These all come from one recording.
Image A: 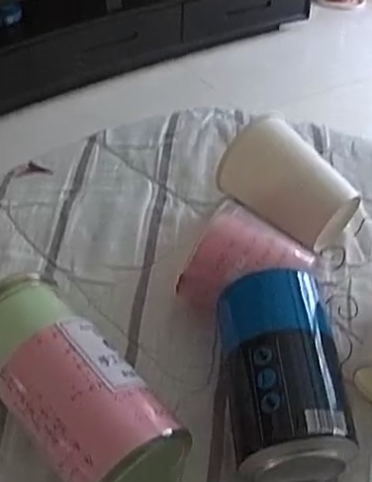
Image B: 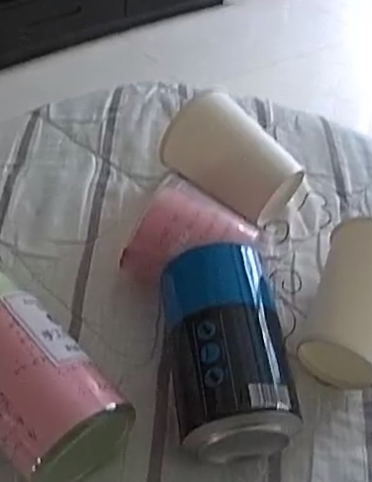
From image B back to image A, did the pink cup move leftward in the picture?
no
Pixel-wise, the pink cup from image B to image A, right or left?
right
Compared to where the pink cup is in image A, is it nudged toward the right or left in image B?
left
